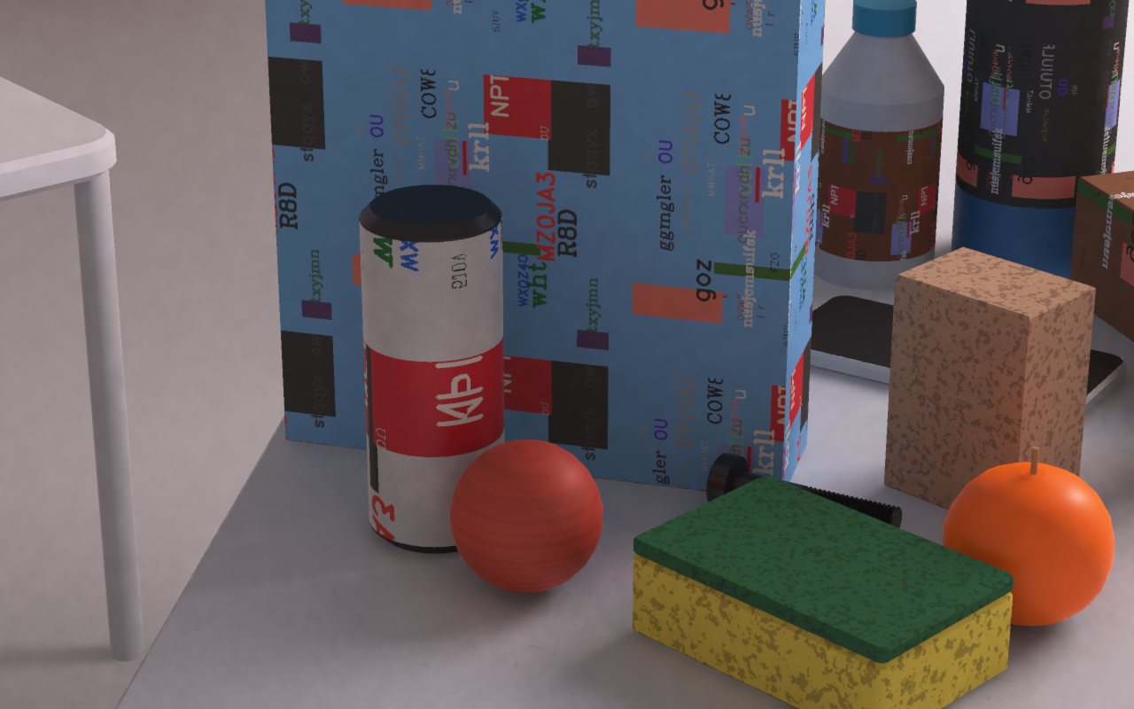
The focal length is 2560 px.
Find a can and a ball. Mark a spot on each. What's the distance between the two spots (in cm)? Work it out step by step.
Can: pixel (429, 354), depth ≈ 94.4 cm
Ball: pixel (526, 516), depth ≈ 92.0 cm
Offset in the image plane ≈ 6.9 cm
Depth offset = 94.4 - 92.0 = 2.4 cm
Total distance = √(offset in the image plane² + depth offset²) = √(6.9² + 2.4²) = 7.3 cm
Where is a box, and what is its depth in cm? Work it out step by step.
Position in the image: (983, 372)
Edge pixels: (890, 372), (1086, 389)
Apparent span = √((1086 - 890)² + (389 - 372)²) = 197 px
Real span ≈ 7.6 cm
Depth = focal length × real span / apparent span = 2560 × 7.6 / 197 = 98.8 cm
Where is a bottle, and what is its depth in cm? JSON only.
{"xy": [878, 151], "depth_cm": 120.5}
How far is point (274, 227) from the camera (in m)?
3.129
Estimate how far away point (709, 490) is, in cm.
100.4
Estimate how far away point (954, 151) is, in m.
1.424
